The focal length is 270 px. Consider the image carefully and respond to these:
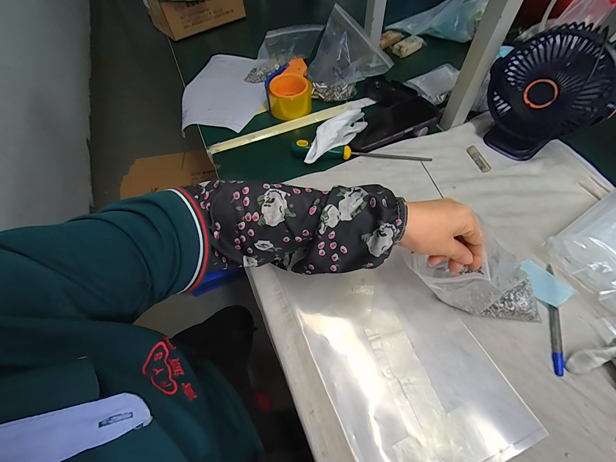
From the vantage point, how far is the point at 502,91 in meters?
0.439

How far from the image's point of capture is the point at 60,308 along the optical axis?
16.7cm

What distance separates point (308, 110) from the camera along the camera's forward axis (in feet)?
1.926

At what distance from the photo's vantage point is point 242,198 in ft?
0.858

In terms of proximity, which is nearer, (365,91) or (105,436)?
(105,436)

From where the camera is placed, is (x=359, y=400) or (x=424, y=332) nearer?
(x=359, y=400)

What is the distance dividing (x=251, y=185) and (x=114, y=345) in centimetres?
16.8

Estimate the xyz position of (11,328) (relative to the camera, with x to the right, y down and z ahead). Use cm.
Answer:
(-16.1, 5.3, 14.6)

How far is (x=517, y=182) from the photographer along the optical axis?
1.478 ft

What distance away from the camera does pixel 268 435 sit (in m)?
0.523

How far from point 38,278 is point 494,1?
0.564 m

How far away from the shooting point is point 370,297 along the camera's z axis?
357 mm

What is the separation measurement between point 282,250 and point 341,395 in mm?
173

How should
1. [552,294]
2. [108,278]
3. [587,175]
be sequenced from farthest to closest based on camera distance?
[587,175] > [552,294] > [108,278]

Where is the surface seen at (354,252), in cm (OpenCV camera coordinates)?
(4.6, 2.1, 26.8)

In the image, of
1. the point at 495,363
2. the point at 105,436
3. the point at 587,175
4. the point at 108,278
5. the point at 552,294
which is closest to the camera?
the point at 105,436

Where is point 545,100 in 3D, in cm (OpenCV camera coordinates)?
(34.4, -18.8, 39.0)

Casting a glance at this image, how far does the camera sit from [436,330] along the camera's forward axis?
1.095ft

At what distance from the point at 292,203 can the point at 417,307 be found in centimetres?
22.0

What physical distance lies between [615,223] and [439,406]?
0.327 meters

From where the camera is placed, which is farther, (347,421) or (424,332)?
(424,332)

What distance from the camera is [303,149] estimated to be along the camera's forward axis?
485 mm

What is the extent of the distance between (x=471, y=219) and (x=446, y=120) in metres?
0.329
